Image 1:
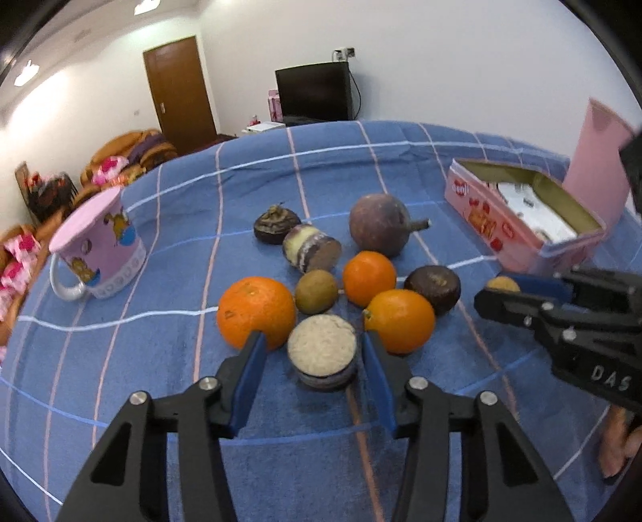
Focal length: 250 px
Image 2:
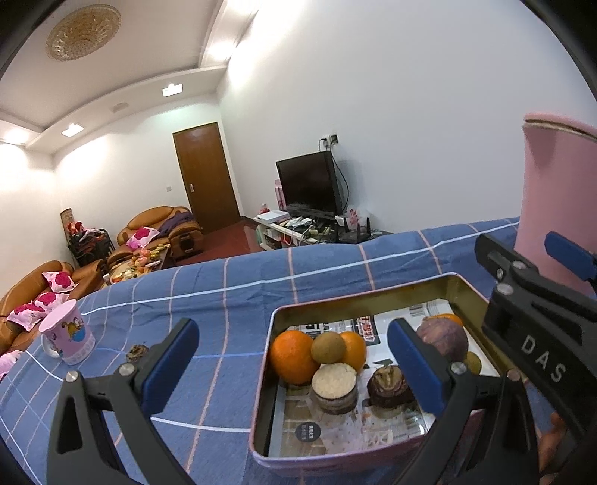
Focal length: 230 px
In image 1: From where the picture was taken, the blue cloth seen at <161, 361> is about 14 cm away.
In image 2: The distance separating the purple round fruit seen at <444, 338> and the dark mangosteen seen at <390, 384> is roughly 5 cm.
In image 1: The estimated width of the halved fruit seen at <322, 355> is 3 cm.
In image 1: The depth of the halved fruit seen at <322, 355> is 11 cm.
